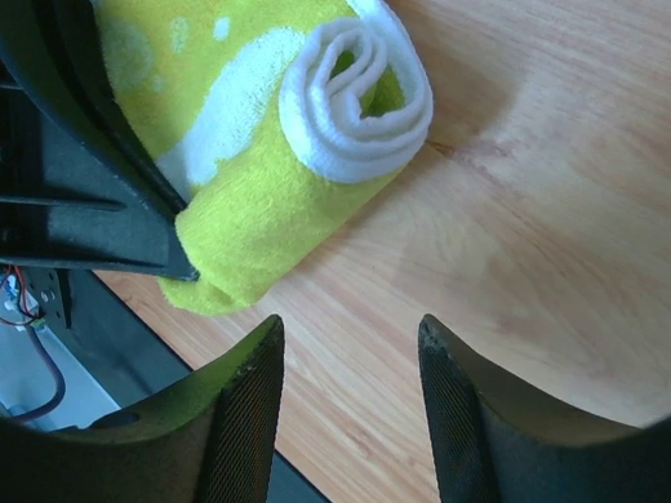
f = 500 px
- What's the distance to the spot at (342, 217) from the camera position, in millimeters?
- 148 millimeters
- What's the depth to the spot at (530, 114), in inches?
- 4.8 inches
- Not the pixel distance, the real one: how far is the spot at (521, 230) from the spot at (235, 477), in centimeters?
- 9.4 centimeters
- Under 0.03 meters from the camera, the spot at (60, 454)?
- nope
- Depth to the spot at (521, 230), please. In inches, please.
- 5.3 inches
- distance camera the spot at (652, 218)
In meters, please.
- 0.112 meters
